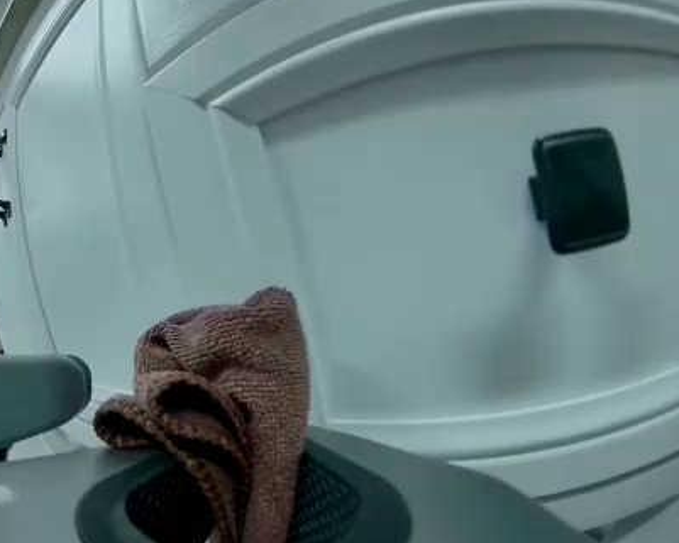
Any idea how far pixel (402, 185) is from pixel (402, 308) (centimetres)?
Roughly 4.1cm in a straight line.
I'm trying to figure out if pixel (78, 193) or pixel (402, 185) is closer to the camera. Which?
Pixel (402, 185) sits closer.
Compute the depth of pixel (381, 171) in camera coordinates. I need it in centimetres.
The depth is 8.4cm.
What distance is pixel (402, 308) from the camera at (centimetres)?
That's 9.1cm.
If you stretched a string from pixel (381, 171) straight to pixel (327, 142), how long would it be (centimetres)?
It comes to 2.0cm.
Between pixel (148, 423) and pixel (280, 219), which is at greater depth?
Pixel (280, 219), it's more distant.
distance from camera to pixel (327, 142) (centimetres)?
The camera is 8.4cm from pixel (327, 142).
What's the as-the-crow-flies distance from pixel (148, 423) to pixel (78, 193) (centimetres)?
Roughly 16.3cm in a straight line.
